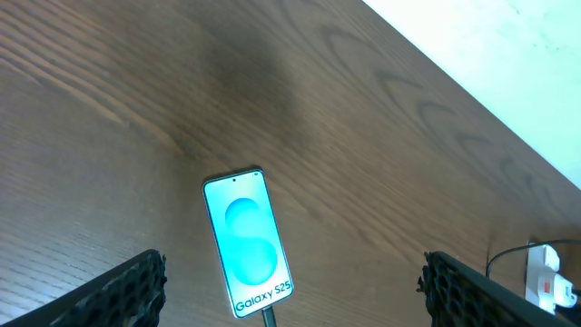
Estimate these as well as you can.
[INFO] closer to viewer point (142,64) vs point (478,28): point (142,64)
[INFO] closer to viewer point (169,31) vs point (516,34): point (169,31)
[INFO] closer to viewer point (134,26) vs point (403,189): point (134,26)
